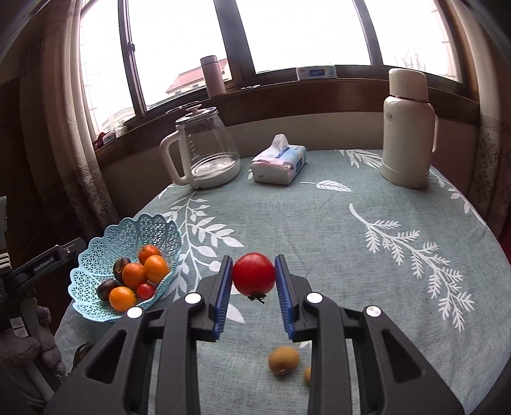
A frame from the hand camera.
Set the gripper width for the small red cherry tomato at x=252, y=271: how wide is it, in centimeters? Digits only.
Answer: 2.7
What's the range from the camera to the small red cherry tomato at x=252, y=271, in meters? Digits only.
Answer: 0.109
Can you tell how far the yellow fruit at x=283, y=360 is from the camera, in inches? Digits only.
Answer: 5.1
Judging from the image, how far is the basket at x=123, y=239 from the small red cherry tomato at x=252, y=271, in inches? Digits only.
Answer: 12.5
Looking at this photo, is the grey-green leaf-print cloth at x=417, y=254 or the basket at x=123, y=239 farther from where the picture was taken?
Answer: basket
